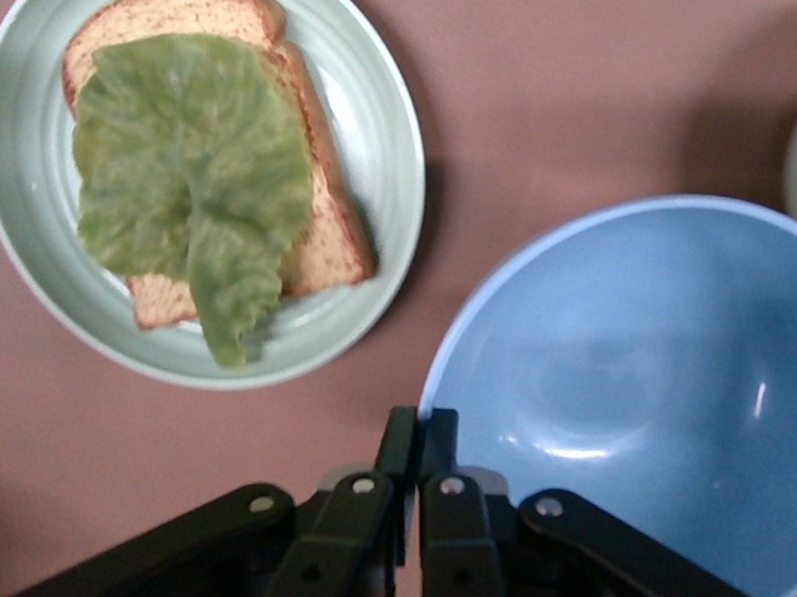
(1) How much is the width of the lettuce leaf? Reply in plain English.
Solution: I'd put it at 10.5 centimeters.
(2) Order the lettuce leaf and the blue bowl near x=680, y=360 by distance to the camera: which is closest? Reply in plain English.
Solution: Closer: the blue bowl
